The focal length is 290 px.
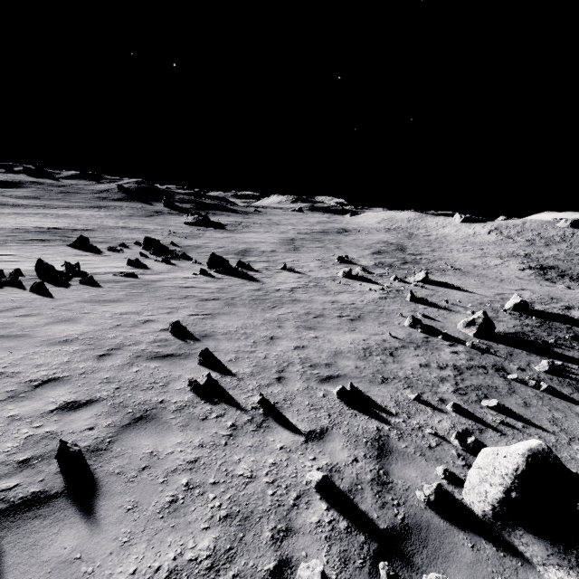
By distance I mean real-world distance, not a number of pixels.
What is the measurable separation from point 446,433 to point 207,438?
4.68m

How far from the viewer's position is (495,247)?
52.7 metres

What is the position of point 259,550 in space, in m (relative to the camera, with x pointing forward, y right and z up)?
(3.08, -0.32, -2.77)

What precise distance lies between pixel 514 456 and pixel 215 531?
3736 mm

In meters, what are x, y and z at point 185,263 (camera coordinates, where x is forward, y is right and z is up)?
(23.45, -8.47, 2.09)

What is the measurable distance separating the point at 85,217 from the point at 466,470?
2411 inches

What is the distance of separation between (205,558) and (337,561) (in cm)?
139

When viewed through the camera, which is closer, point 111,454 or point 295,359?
point 111,454

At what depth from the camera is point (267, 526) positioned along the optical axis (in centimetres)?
334

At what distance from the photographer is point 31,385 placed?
204 inches

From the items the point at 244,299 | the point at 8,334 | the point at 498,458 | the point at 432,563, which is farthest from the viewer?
the point at 244,299

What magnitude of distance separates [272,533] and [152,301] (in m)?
10.5

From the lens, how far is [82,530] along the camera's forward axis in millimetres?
2979

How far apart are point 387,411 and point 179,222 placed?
6351 centimetres

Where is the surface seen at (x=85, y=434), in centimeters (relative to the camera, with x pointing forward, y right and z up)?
(424, -299, -213)

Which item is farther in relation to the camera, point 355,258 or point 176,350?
point 355,258

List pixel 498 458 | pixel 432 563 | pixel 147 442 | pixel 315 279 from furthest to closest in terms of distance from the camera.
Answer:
pixel 315 279
pixel 147 442
pixel 498 458
pixel 432 563

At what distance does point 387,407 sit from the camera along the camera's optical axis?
649cm

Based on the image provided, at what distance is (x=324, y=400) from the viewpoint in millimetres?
6340

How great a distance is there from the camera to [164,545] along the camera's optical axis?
2975 millimetres

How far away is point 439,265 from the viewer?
35.1 m

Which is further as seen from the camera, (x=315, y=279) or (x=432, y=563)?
(x=315, y=279)

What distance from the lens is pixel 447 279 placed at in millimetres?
27406
